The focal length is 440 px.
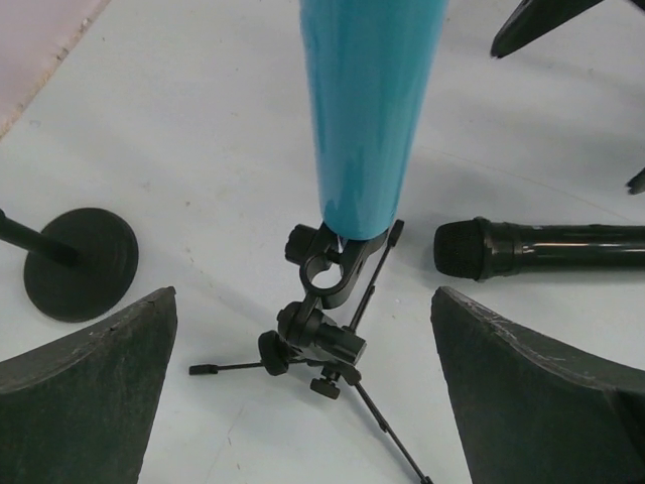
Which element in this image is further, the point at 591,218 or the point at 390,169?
the point at 591,218

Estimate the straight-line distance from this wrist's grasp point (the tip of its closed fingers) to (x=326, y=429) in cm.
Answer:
22.1

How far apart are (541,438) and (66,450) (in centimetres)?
8.9

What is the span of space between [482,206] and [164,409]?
0.316 meters

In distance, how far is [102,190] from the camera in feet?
1.409

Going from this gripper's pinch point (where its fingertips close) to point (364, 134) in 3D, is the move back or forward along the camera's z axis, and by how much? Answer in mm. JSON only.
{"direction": "back", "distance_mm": 29}

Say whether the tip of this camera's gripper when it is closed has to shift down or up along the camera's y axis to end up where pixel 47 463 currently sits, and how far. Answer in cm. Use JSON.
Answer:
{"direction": "down", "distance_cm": 2.0}

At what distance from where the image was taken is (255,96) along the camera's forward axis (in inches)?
17.42

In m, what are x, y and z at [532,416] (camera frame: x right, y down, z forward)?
(0.040, 0.033, 0.084)

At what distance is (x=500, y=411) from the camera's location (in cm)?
9.7

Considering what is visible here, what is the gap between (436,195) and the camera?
15.07 inches

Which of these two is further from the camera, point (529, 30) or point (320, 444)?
point (320, 444)

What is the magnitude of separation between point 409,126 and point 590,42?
39.8 cm

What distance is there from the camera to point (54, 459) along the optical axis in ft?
0.249

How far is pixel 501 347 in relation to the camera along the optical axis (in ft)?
0.315

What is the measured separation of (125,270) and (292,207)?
0.162 m

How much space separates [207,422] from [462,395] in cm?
27.8

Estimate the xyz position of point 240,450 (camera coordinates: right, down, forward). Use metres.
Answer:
(-0.064, 0.162, 0.334)

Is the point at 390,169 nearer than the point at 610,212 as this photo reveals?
Yes

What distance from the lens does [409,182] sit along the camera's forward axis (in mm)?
390

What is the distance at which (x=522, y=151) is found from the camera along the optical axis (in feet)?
1.266

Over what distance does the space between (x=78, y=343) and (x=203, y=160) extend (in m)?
0.353

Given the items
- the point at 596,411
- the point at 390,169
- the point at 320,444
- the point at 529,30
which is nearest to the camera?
the point at 596,411

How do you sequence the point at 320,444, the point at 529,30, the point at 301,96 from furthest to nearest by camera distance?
the point at 301,96 > the point at 320,444 > the point at 529,30

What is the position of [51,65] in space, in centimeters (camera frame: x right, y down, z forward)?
(-32.3, -21.1, 50.2)

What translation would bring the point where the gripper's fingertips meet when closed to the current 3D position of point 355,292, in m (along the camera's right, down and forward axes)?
(0.033, 0.023, 0.213)

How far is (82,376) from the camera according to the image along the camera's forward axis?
8.5 cm
